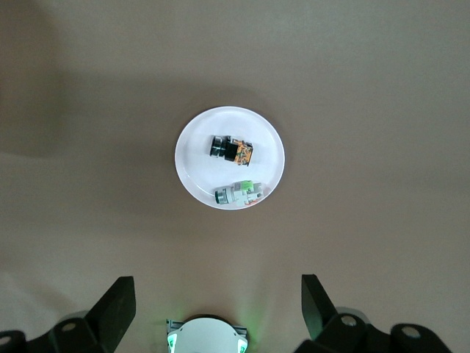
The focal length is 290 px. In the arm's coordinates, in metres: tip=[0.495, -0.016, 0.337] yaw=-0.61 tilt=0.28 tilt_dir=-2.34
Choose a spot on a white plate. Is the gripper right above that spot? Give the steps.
White plate: pixel (203, 173)
Going straight down, the gripper lands at: (237, 135)
Offset right in the picture ~ -0.061 m
Offset up in the picture ~ -0.068 m
Picture right, in the arm's axes = (cos(yaw), sin(yaw)) = (cos(-0.61), sin(-0.61)) = (0.820, -0.573)
Picture up, in the arm's axes = (-sin(yaw), cos(yaw)) = (0.573, 0.820)
Move = offset right * picture right + offset up * picture up = -0.061 * (0.820, -0.573) + (-0.068) * (0.573, 0.820) = (-0.089, -0.021) m
Goal = tip + move = (0.495, -0.016) + (-0.089, -0.021) = (0.406, -0.037) m
Length of the move = sqrt((-0.089)**2 + (-0.021)**2) = 0.091 m
Lined up (within 0.02 m)? 0.091 >= 0.02, so no
